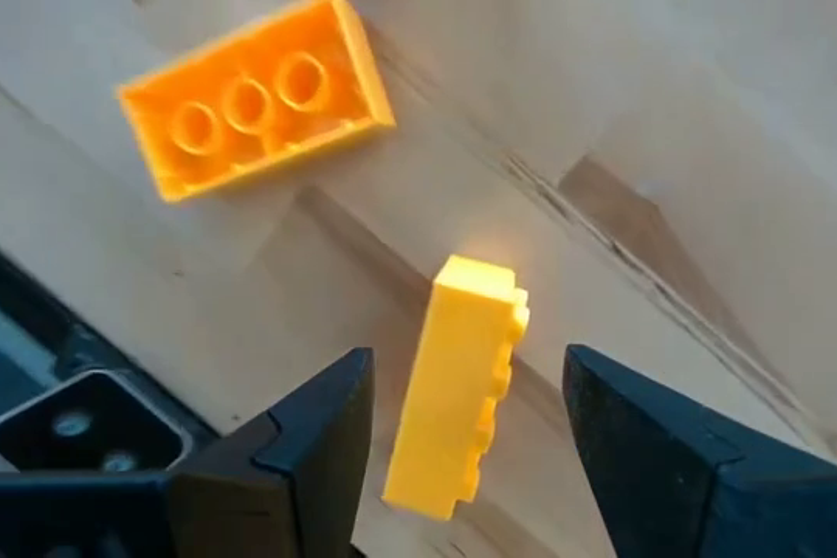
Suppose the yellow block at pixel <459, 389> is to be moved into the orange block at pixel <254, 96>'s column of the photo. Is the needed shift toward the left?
yes
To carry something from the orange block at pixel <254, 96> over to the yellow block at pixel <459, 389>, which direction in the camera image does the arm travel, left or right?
right
